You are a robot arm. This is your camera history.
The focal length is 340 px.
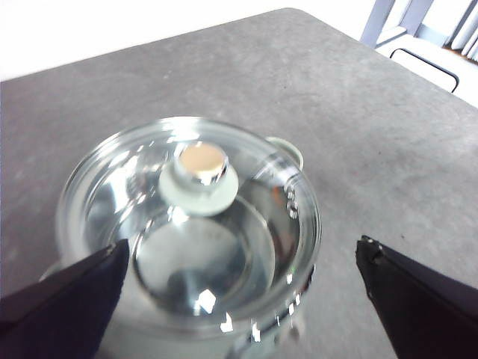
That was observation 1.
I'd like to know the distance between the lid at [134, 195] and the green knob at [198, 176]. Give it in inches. 5.5 in
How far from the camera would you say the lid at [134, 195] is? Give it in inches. 15.3 in
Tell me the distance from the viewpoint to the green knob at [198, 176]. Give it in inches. 11.1 in
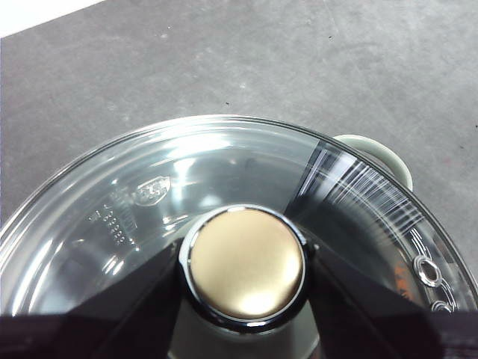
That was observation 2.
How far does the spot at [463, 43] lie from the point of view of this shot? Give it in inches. 21.7 in
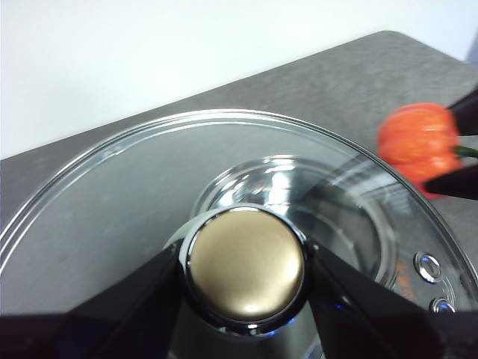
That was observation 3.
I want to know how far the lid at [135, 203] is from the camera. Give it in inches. 7.5 in
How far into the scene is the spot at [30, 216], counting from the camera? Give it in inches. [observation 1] 17.6 in
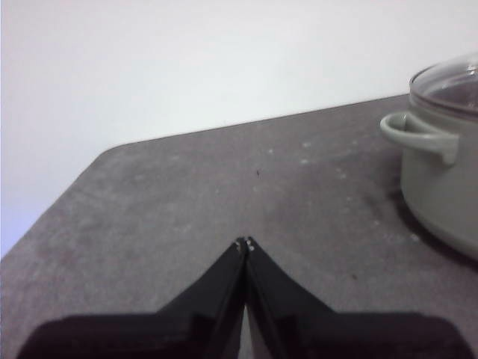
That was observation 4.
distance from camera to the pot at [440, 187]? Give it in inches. 11.1 in
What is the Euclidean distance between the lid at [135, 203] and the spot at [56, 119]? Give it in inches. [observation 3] 23.0 in
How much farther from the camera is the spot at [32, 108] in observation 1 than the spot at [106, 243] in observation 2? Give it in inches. 15.4 in
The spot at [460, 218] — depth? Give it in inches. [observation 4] 10.7 in
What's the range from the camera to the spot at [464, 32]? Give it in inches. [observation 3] 52.7 in
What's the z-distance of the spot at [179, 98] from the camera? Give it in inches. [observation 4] 29.5 in
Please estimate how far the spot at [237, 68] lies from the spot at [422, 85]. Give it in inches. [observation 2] 10.3 in
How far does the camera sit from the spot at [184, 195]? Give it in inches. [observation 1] 11.6 in
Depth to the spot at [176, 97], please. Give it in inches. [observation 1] 26.0 in
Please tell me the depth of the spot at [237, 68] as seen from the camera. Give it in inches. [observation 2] 18.7 in
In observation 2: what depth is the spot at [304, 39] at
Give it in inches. 20.7 in
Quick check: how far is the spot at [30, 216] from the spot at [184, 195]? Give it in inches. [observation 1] 10.9 in
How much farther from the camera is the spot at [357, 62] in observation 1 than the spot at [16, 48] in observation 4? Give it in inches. 7.5 in
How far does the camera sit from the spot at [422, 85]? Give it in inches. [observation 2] 19.0 in
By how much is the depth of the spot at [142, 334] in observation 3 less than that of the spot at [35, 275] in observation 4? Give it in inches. 12.1 in
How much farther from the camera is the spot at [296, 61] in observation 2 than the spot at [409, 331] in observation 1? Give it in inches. 15.5 in
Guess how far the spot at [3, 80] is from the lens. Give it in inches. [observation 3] 22.5 in
